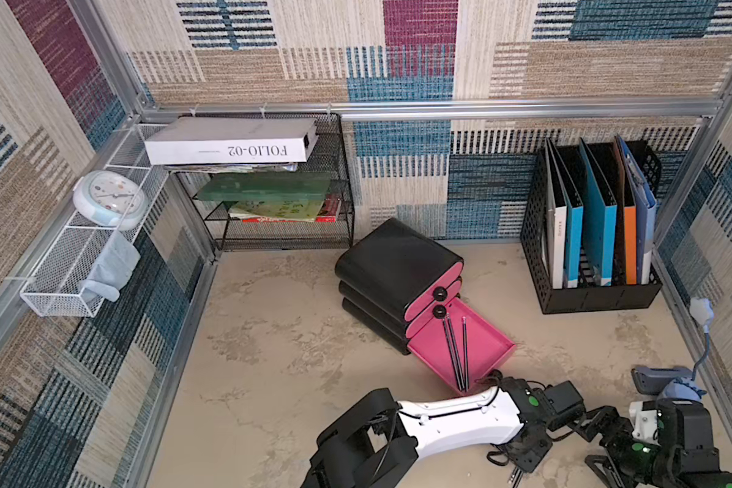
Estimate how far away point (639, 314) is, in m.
1.080
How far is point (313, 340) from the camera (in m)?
1.046
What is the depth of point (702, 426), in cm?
59.6
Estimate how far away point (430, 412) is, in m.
0.557
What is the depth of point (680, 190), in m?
1.114
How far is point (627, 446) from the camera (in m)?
0.689
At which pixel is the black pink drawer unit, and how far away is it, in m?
(411, 300), 0.885 m
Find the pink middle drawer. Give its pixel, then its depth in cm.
(424, 316), 94.8 cm
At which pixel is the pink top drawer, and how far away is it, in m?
(439, 285), 0.924 m
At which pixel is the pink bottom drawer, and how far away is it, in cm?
(488, 345), 101.9 cm
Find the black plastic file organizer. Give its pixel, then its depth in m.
(582, 236), 0.920 m
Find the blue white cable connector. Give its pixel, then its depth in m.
(701, 310), 0.799 m
